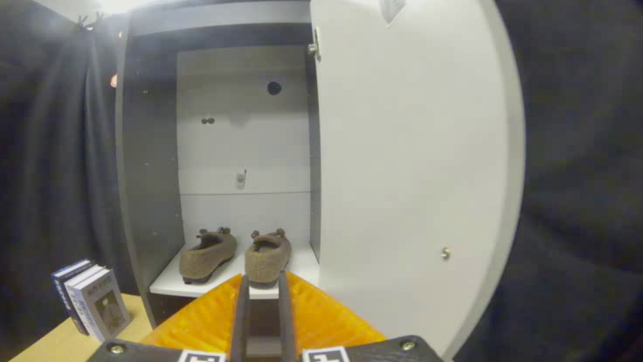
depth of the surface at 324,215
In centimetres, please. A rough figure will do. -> 48
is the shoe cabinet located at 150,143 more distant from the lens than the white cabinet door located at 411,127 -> yes
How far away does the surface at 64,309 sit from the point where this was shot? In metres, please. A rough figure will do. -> 0.60
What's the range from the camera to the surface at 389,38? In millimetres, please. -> 195
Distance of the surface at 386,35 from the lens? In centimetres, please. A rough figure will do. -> 20
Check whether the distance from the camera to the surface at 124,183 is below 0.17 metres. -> no
